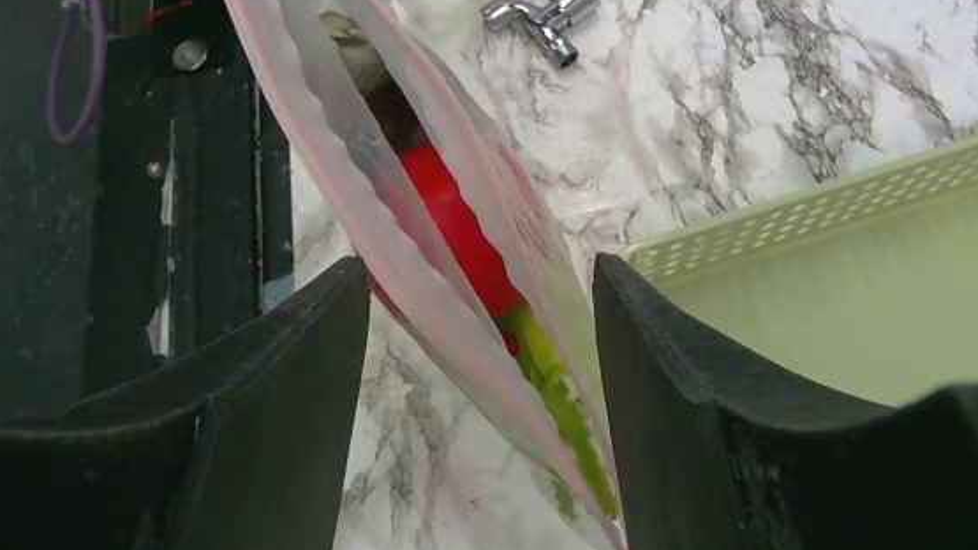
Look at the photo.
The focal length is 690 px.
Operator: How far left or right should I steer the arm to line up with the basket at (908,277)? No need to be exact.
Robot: 0.26 m to the right
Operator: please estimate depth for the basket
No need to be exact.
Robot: 0.44 m
